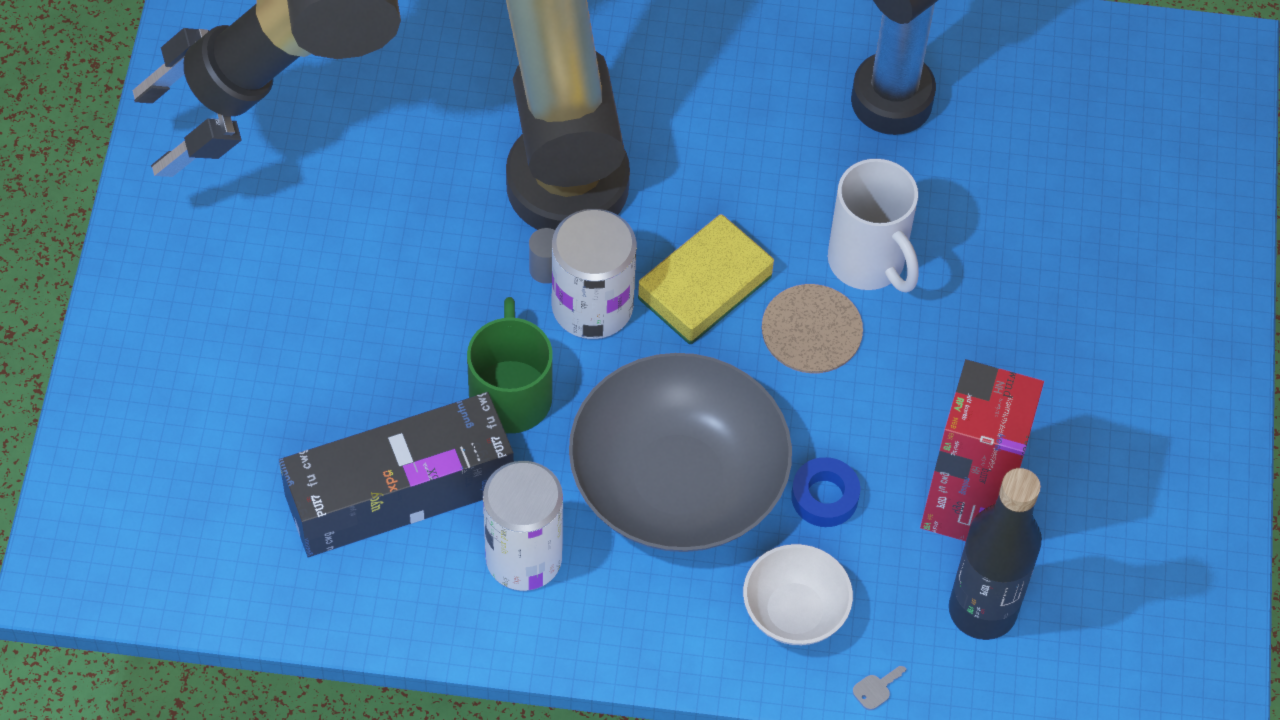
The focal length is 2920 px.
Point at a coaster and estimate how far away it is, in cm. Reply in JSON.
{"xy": [812, 328], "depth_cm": 264.3}
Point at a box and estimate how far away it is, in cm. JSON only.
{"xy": [979, 445], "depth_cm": 239.6}
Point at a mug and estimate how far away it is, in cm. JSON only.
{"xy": [512, 369], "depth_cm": 261.3}
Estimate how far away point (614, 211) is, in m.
2.683
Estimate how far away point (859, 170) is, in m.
2.614
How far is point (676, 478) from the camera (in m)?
2.563
